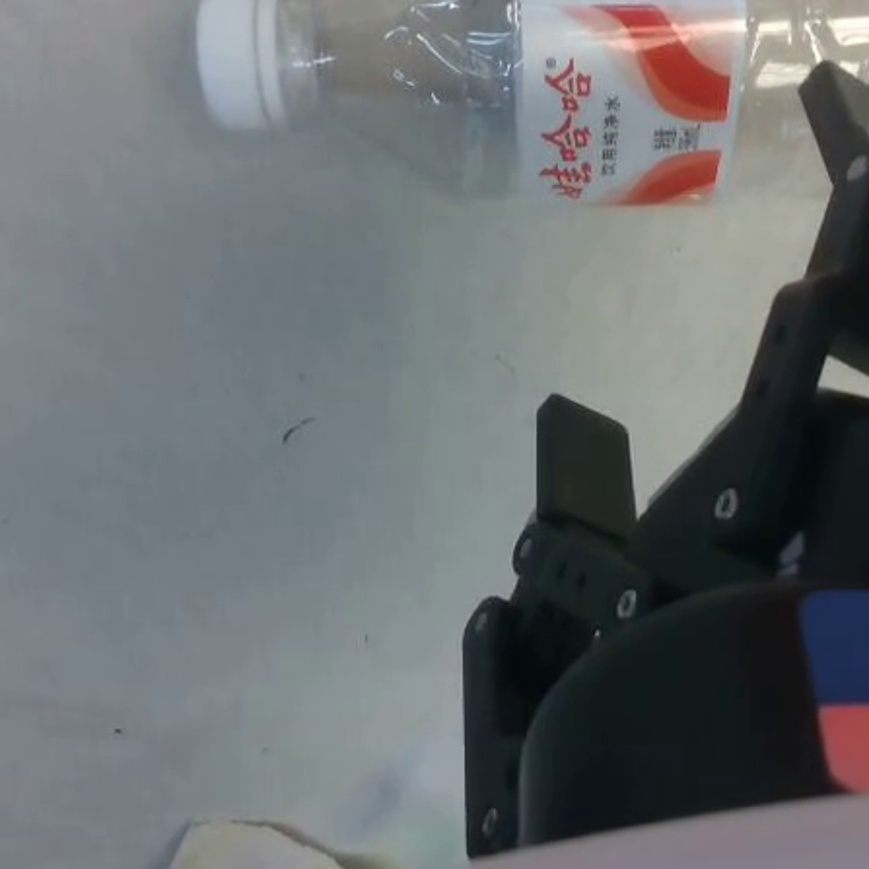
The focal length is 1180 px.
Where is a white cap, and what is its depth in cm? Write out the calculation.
Location: (236, 32)
Opposite edges: (199, 61), (277, 56)
Size in pixels = √((277 − 199)² + (61 − 56)²) = 78 px
Physical size ≈ 1.7 cm
Depth = focal length × physical size ÷ size in pixels = 1180 × 1.7 ÷ 78 = 25.7 cm
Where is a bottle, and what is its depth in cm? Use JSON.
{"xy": [593, 70], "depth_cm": 25.6}
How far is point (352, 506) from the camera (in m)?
0.441
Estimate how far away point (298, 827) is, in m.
0.600
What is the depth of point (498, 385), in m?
0.402
